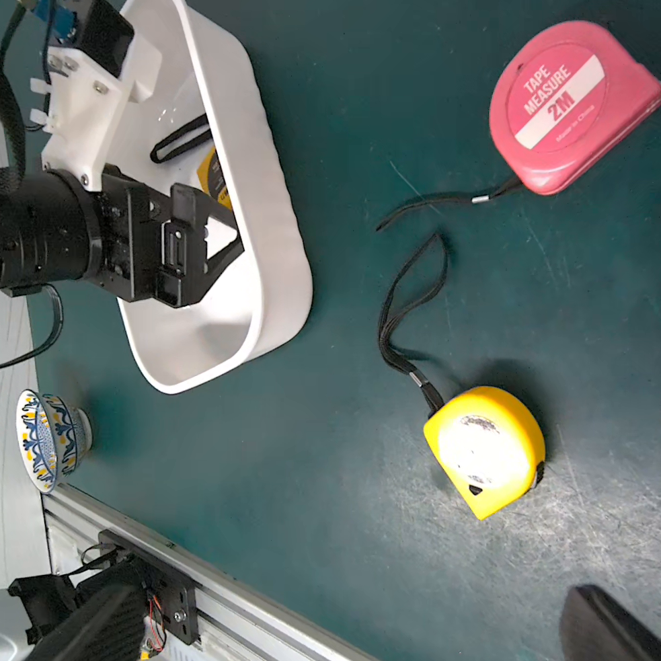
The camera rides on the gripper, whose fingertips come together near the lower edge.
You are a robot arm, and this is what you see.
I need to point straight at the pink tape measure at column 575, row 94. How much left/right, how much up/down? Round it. 10 cm right; 10 cm up
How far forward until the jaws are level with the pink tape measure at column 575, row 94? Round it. 17 cm
